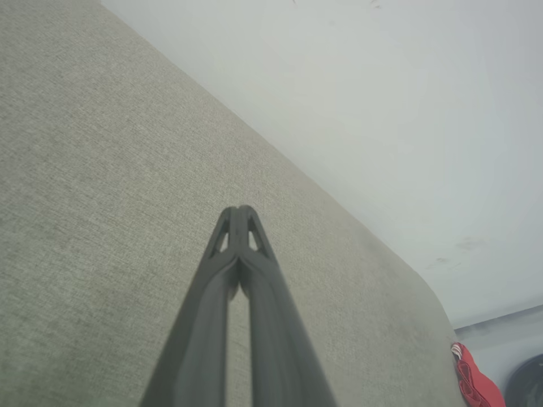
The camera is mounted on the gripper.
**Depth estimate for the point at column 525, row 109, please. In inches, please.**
22.9

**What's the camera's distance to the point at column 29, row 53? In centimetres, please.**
20.0

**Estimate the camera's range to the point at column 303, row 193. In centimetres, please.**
41.8

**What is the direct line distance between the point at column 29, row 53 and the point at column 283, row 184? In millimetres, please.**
296

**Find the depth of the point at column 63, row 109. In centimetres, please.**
19.5

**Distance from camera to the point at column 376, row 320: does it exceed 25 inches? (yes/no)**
No.

